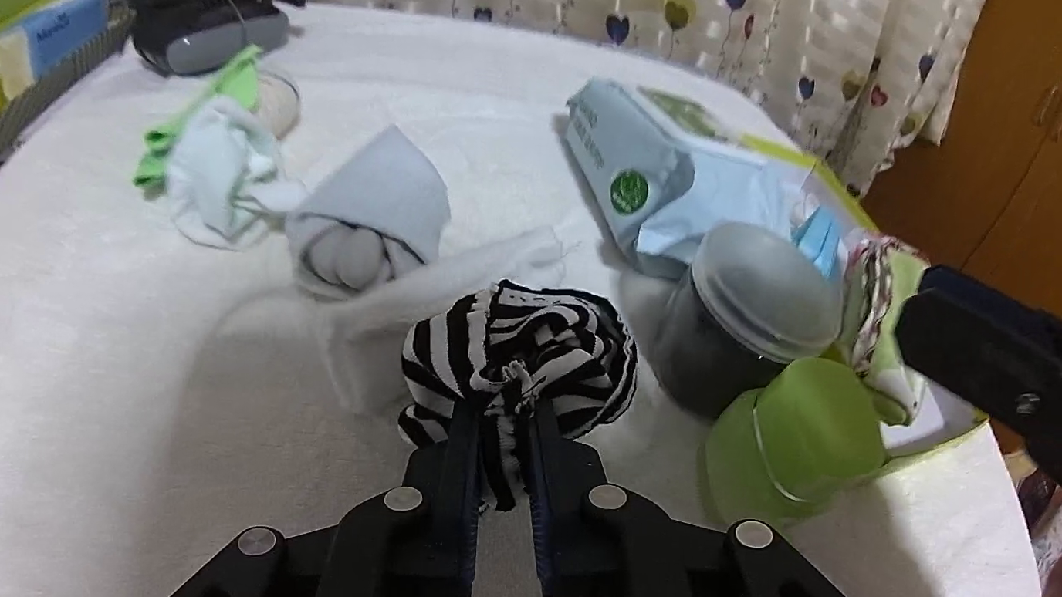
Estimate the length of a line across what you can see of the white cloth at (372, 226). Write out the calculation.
True size ≈ 6.9 cm
Edge pixels: (302, 286), (437, 171)
Apparent size = sqrt((437 - 302)^2 + (286 - 171)^2) = 177 px
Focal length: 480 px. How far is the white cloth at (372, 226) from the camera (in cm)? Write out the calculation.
Distance = focal length * true size / apparent size = 480 * 6.9 / 177 = 18.7 cm
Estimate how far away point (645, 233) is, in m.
0.209
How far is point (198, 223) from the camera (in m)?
0.184
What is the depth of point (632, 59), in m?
0.511
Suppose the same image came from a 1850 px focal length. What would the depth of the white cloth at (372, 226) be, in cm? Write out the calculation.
Distance = focal length * true size / apparent size = 1850 * 6.9 / 177 = 72.1 cm
